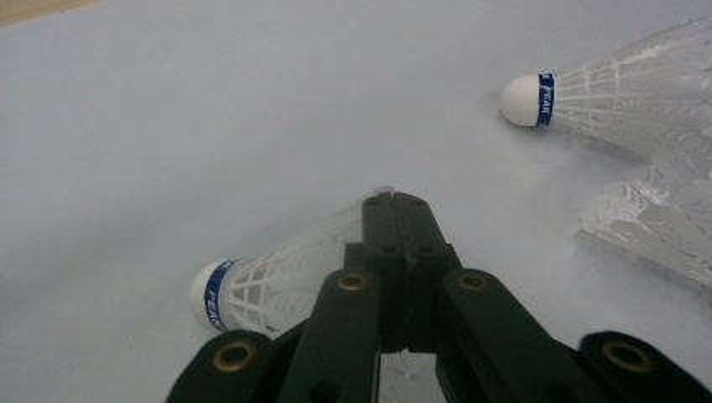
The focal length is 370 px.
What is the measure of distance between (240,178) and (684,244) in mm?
181

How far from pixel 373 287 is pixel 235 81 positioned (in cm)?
17.6

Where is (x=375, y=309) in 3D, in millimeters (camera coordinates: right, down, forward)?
(3, 19, 64)

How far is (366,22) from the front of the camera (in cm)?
24.2

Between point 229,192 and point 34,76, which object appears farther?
point 34,76

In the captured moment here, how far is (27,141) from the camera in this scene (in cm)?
17.7

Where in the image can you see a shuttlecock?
(277,281)

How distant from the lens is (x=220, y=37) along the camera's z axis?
0.742ft

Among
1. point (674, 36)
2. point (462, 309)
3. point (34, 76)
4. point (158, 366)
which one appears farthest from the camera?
point (34, 76)

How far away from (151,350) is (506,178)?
169 millimetres

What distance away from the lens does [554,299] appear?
0.485 feet

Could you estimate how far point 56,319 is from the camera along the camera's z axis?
135mm

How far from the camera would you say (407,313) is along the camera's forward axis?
7.9 cm

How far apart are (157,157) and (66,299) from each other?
0.235ft

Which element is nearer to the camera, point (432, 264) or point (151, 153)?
point (432, 264)

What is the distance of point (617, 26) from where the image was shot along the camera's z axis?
0.25 metres

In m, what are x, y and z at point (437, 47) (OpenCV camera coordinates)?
(0.052, -0.098, 0.231)

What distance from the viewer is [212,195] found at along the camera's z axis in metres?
0.17
